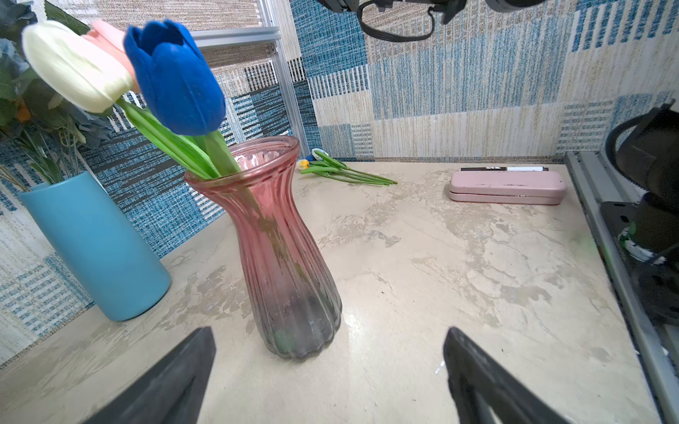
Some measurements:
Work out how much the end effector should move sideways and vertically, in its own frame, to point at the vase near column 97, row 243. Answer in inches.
left by 12.6 in, down by 4.3 in
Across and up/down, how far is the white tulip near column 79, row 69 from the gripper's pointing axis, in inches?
left by 5.3 in, up by 3.6 in
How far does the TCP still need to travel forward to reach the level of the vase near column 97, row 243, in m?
0.221 m
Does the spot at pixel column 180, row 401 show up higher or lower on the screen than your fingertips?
lower
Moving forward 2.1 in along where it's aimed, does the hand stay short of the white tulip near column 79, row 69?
yep
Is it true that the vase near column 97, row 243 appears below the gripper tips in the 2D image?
nope
